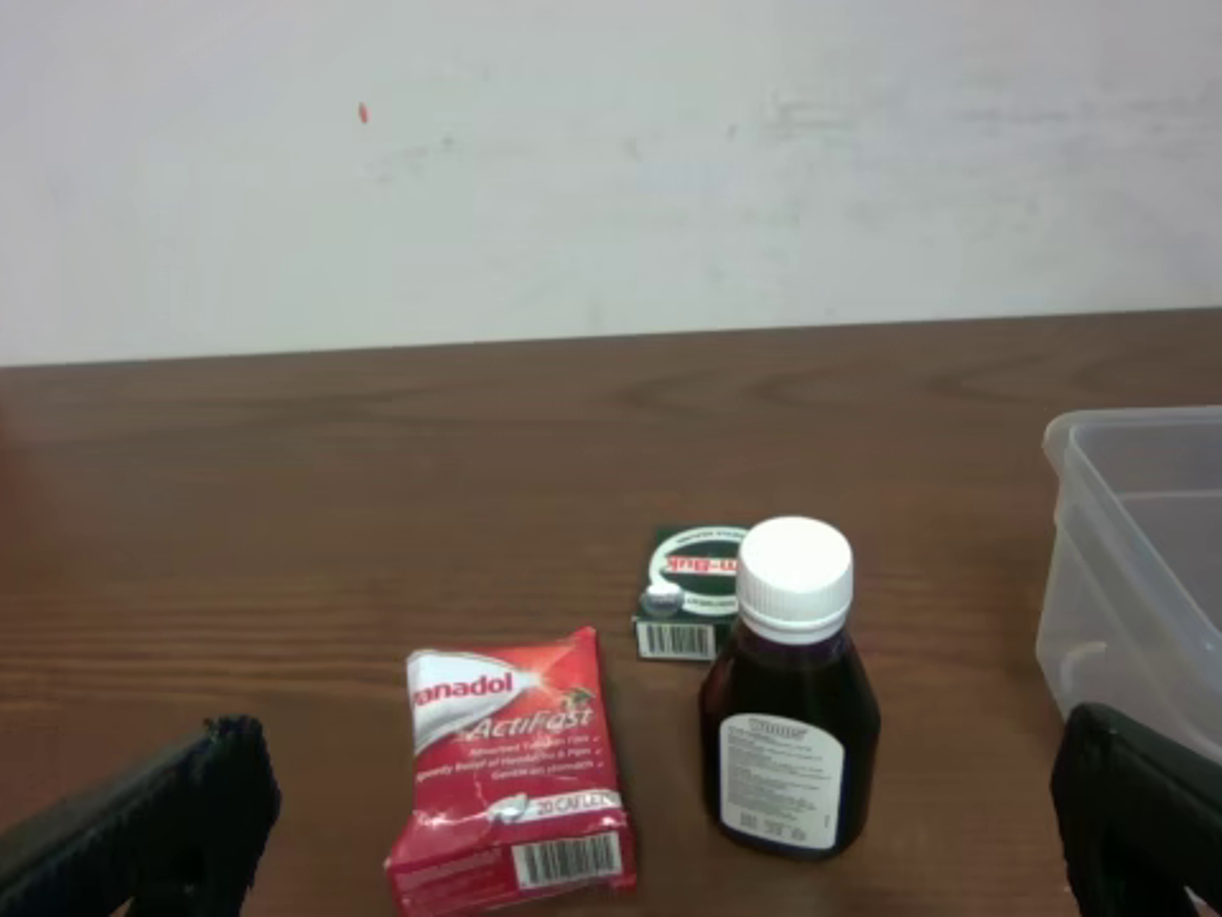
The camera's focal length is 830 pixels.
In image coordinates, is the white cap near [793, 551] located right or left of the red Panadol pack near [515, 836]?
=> Right
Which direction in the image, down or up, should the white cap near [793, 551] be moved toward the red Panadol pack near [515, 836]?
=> Down
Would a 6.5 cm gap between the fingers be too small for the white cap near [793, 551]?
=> No
